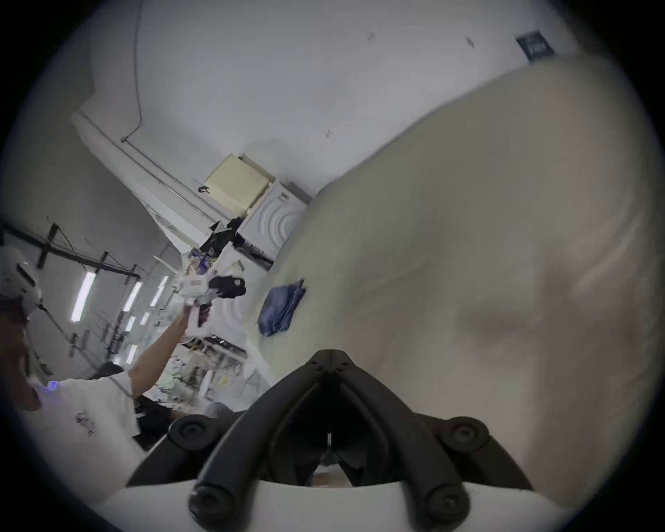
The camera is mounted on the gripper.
Q: what depth is the surface at 474,145 at
[centimeters] Roughly is fine. Format: JSON
A: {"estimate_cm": 32}
Q: For this photo, is the surface at 411,252 or the surface at 394,124 closer to the camera? Format: JSON
A: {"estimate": "surface at 411,252"}
Q: The surface at 357,300 is how far from the camera in centimeters? Roughly is fine. Format: JSON
A: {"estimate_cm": 38}
Q: What is the distance between the camera and the surface at 238,127 in centimeters? Roughly is fine. Format: JSON
A: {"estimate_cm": 121}
